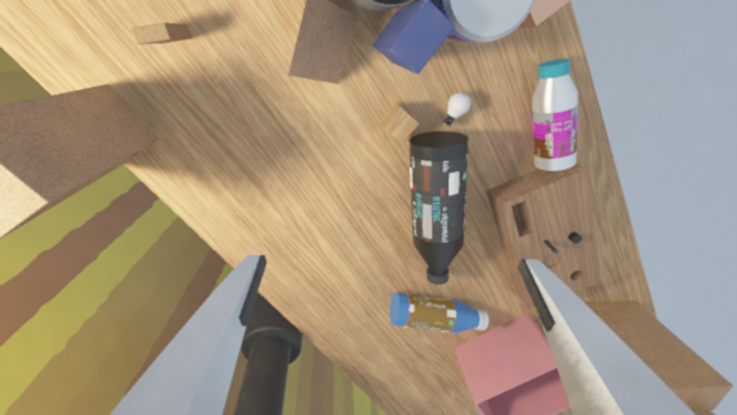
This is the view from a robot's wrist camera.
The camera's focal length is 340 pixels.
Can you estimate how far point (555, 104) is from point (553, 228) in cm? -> Roughly 15.9 centimetres
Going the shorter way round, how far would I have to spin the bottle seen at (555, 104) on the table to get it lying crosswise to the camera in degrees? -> Roughly 75 deg
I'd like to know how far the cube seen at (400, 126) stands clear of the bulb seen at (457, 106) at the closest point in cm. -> Roughly 3.1 centimetres
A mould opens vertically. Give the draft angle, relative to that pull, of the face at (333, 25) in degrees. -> Roughly 34 deg
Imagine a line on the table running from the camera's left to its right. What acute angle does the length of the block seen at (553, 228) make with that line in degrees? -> Roughly 67 deg
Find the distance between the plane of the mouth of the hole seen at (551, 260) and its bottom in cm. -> Roughly 0.4 centimetres
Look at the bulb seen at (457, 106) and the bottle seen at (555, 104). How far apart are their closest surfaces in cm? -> Roughly 7.1 centimetres
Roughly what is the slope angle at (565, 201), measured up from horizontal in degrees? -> Roughly 0 deg
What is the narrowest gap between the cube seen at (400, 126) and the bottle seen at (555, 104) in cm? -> Roughly 13.2 centimetres
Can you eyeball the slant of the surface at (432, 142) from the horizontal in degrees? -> Roughly 89 deg
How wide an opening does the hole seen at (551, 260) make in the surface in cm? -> Roughly 2.4 centimetres
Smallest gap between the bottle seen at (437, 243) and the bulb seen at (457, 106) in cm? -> Roughly 0.6 centimetres
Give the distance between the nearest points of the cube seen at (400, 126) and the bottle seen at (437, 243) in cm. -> Roughly 0.5 centimetres
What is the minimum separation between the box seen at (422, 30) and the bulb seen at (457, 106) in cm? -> Roughly 7.3 centimetres
